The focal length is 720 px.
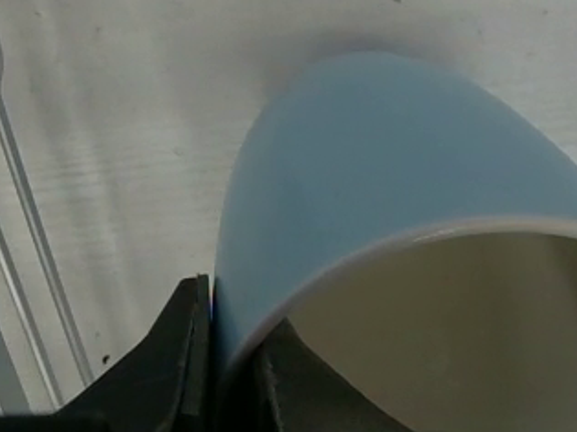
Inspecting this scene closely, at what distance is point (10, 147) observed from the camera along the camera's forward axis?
0.23 meters

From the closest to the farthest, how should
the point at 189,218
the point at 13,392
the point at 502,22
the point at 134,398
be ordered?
the point at 13,392 < the point at 134,398 < the point at 502,22 < the point at 189,218

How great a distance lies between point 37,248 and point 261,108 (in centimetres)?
9.6

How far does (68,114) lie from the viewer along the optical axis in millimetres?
227

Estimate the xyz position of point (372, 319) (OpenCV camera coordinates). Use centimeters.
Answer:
(2.0, 2.5, 18.0)

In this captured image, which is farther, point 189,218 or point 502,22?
point 189,218

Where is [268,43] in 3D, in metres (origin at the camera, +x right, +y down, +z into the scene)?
(-0.006, -0.052, 0.215)

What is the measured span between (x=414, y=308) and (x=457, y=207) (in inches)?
3.10

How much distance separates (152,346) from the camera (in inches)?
3.63

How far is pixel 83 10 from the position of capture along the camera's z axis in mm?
212

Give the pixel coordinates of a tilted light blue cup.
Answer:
(402,209)

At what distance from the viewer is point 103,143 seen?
231mm

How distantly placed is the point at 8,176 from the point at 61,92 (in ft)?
0.12

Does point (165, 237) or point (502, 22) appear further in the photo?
point (165, 237)

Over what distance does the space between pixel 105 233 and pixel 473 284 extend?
0.13 meters

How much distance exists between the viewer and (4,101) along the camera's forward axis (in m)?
0.23

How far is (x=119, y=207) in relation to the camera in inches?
9.52

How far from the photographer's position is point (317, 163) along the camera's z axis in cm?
13.5
